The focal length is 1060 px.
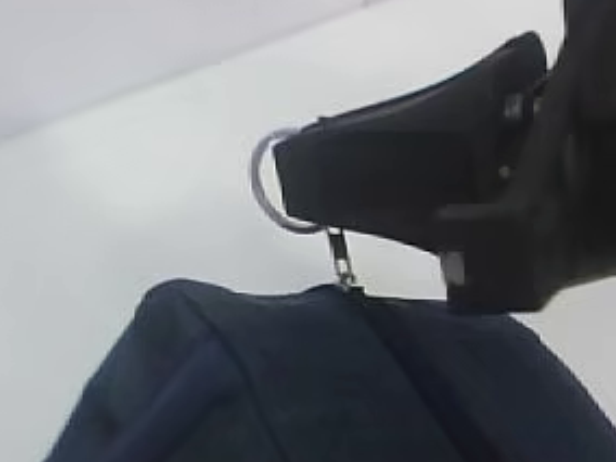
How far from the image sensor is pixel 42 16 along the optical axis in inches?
20.01

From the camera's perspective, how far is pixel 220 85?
1.922 feet

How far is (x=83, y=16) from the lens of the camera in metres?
0.523

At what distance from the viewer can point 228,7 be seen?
0.582 metres

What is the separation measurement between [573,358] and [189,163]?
21.2 cm

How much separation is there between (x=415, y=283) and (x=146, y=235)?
0.126 meters

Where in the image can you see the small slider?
(343, 263)

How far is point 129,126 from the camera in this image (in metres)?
0.554

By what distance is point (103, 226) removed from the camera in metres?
0.506

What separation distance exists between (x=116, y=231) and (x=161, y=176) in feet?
0.139

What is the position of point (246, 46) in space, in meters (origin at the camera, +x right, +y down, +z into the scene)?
(-0.034, -0.103, 0.611)

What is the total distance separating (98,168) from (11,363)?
0.392 ft

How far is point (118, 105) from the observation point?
563 millimetres

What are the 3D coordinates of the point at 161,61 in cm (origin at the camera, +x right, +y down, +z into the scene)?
(-7.5, -8.8, 57.5)

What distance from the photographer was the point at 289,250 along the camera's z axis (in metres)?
0.513
